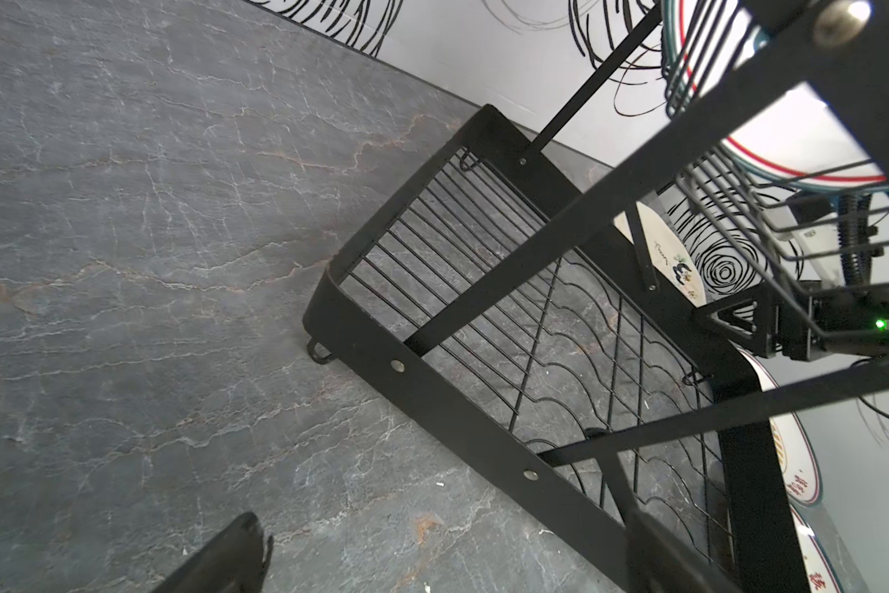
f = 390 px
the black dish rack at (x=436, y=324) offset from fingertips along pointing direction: 9.8 centimeters
